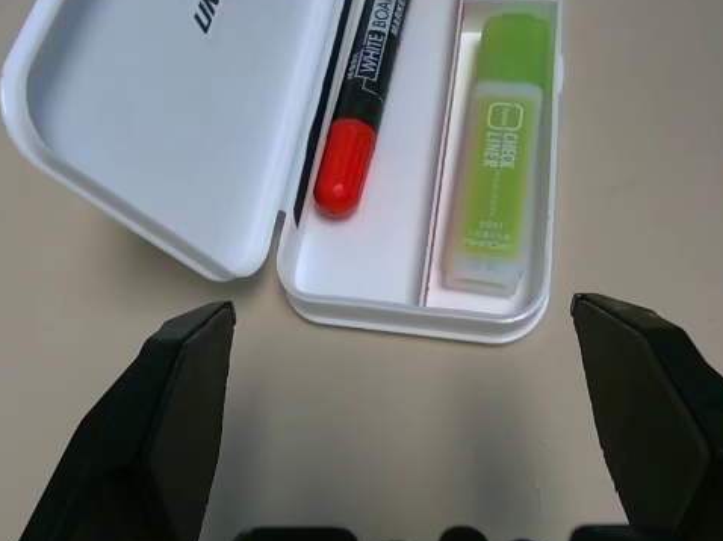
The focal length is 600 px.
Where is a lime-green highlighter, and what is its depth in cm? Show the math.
Pixel: (486, 245)
Edge pixels: (464, 149), (534, 158)
Span in pixels = sqrt((534 - 464)**2 + (158 - 149)**2) = 71 px
Real span ~ 2.4 cm
Depth = focal length * real span / span in pixels = 600 * 2.4 / 71 = 20.3 cm
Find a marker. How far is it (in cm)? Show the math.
Pixel: (359, 114)
Edge pixels: (344, 76), (387, 87)
Span in pixels = sqrt((387 - 344)**2 + (87 - 76)**2) = 44 px
Real span ~ 1.6 cm
Depth = focal length * real span / span in pixels = 600 * 1.6 / 44 = 21.8 cm
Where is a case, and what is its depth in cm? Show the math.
Pixel: (173, 74)
Edge pixels: (12, 137), (555, 137)
Span in pixels = 555 - 12 = 543 px
Real span ~ 16.4 cm
Depth = focal length * real span / span in pixels = 600 * 16.4 / 543 = 18.1 cm
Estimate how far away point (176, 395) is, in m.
0.092
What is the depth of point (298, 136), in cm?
21.2
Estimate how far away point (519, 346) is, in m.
0.184
